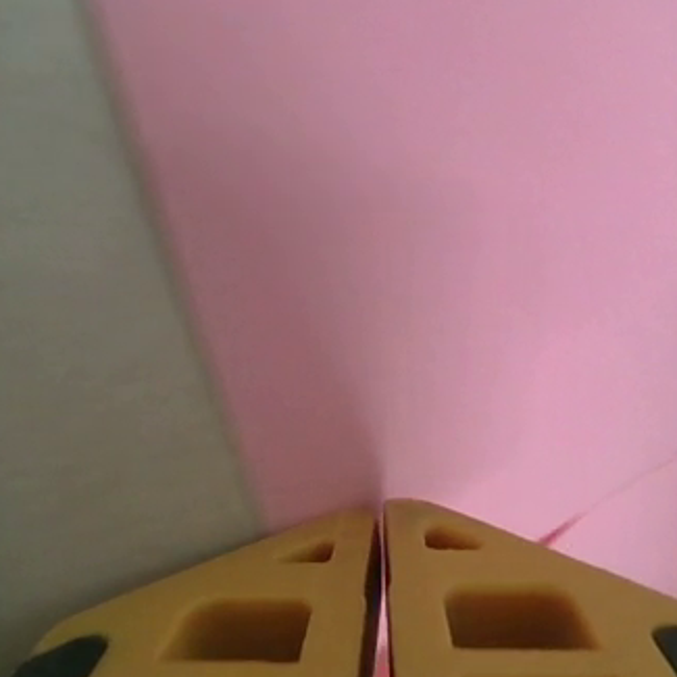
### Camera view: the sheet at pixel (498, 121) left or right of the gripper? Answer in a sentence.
The lateral correction needed for the sheet at pixel (498, 121) is to the right.

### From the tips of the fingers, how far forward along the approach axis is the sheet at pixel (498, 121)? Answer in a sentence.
The gripper's remaining advance to be level with the sheet at pixel (498, 121) is 14 millimetres.

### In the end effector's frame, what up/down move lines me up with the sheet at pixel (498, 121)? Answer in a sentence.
The TCP, moving up or down in the tool frame to center on the sheet at pixel (498, 121), needs to go 45 millimetres up.

